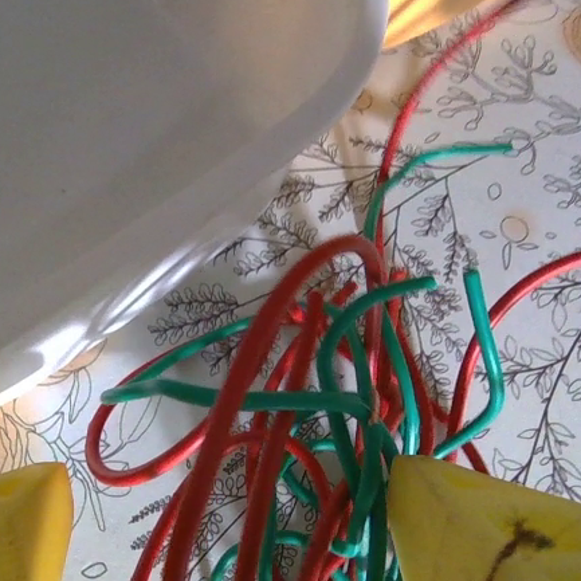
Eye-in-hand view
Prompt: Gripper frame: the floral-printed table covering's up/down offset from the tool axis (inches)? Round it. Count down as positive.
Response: -2

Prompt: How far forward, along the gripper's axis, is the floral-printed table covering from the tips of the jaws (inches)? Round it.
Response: 5

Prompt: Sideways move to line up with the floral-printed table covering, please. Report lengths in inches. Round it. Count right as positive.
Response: 5

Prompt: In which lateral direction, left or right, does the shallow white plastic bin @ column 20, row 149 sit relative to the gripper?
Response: left

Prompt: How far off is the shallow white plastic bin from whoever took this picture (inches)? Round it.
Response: 6

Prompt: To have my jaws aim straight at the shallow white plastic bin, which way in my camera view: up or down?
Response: up

